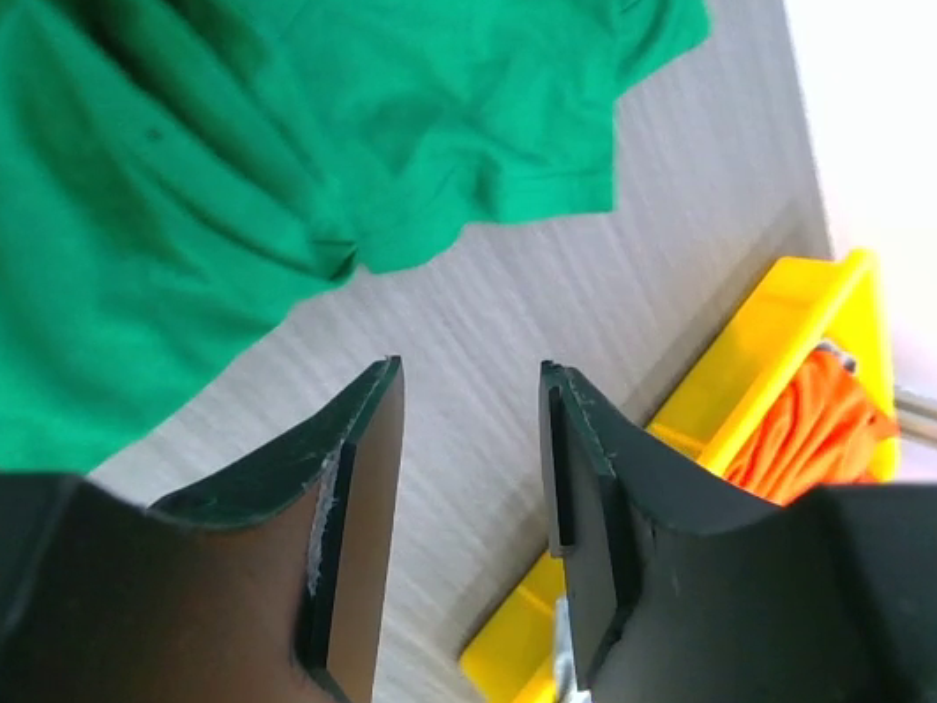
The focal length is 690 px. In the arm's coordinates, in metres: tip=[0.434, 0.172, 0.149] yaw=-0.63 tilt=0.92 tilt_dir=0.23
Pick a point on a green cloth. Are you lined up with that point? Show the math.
Green cloth: pixel (212, 94)
Spot straight below the gripper: (276, 297)
Offset right in the image ≈ -0.023 m
Offset up in the image ≈ 0.062 m
Image right, in the arm's axes = (cos(yaw), sin(yaw)) = (cos(-0.63), sin(-0.63)) = (0.808, -0.589)
Image up, in the arm's axes = (-sin(yaw), cos(yaw)) = (0.589, 0.808)
Move = offset right × image right + offset up × image up = -0.023 × (0.808, -0.589) + 0.062 × (0.589, 0.808) = (0.018, 0.064) m
Goal = tip + move = (0.434, 0.172) + (0.018, 0.064) = (0.452, 0.236) m
Distance to move = √(0.018² + 0.064²) = 0.066 m
Lined up (within 0.02 m)? 0.066 ≥ 0.02, so no
